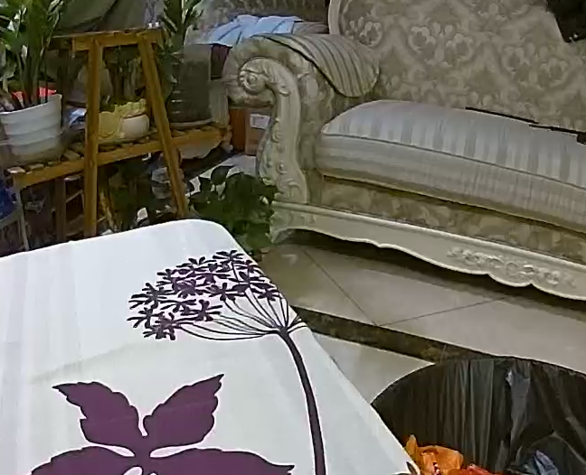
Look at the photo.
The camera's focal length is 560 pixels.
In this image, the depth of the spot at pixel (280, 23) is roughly 8.9 ft.
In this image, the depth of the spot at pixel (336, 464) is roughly 0.8 ft.
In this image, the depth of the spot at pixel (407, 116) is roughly 5.3 ft.
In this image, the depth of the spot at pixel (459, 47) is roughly 6.5 ft.
